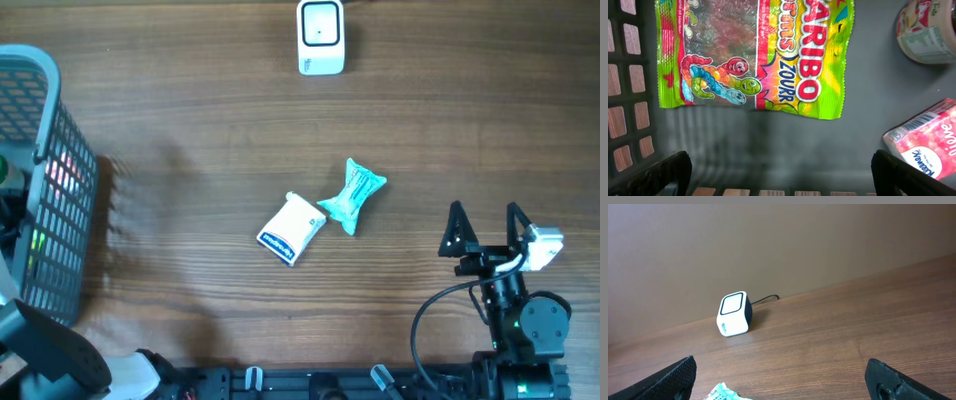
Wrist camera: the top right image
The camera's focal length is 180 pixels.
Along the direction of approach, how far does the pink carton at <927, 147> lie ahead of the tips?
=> About 5.0cm, forward only.
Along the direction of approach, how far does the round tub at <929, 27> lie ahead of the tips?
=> About 6.1cm, forward only.
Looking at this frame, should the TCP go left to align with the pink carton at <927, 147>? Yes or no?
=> No.
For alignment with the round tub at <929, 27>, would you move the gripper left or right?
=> From what I can see, right.
